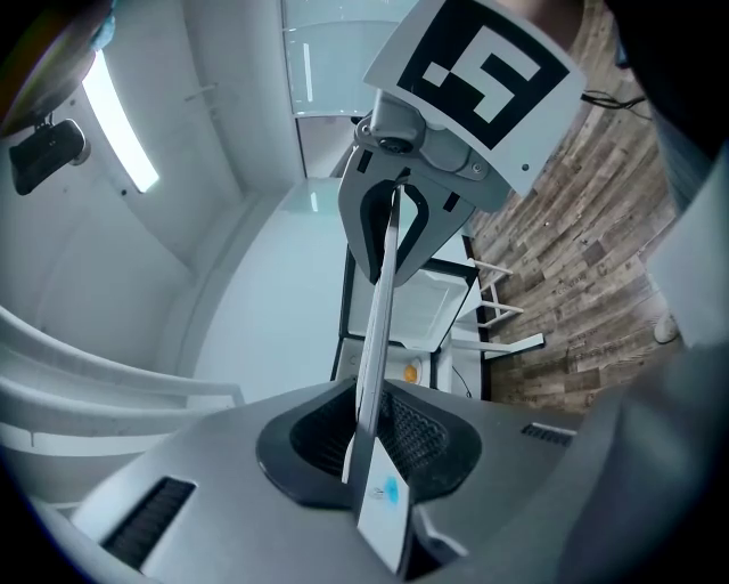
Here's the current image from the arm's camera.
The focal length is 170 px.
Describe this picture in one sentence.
A fisheye view shows a grey gripper with a black-and-white square marker on it, holding a thin flat object in a pale room with a wood-look floor.

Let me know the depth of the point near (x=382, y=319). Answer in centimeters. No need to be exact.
~11 cm

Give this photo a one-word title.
Gripper

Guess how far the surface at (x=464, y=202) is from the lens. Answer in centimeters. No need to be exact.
~10 cm

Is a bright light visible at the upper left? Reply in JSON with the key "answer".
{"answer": "yes"}

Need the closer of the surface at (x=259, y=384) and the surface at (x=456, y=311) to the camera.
the surface at (x=456, y=311)

